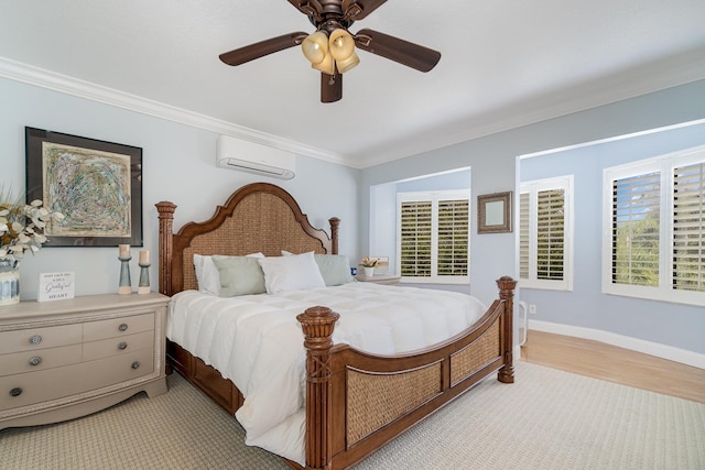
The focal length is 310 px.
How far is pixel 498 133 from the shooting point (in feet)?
11.1

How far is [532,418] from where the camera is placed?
2.10 metres

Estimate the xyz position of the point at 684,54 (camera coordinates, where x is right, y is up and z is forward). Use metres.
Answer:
(2.31, 1.26, 2.18)

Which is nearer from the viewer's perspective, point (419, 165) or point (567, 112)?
point (567, 112)

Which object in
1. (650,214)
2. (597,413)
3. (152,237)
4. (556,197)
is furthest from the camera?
(556,197)

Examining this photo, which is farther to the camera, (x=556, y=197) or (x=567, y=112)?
(x=556, y=197)

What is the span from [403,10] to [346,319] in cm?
177

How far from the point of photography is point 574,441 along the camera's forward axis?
1.84 m

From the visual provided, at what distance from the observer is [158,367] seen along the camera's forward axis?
7.97ft

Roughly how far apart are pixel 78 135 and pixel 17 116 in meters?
0.35

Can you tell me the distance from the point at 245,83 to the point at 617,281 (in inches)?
179

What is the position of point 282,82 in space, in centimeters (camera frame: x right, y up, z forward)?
(-56, 123, 252)

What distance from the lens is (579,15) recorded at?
1801 mm

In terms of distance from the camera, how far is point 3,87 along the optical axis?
2275 millimetres

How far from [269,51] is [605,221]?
4.24 metres

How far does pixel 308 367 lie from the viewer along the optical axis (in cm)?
131

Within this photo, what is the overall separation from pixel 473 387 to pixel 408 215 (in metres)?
3.15

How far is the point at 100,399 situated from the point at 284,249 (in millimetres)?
2087

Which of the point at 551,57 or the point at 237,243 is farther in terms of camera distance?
the point at 237,243

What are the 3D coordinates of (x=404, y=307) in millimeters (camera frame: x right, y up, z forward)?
(352, -489, 2113)

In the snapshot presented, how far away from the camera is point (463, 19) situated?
1824 millimetres

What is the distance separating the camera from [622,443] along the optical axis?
1835 mm

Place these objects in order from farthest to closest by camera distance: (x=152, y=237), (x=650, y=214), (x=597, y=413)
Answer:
(x=650, y=214) → (x=152, y=237) → (x=597, y=413)
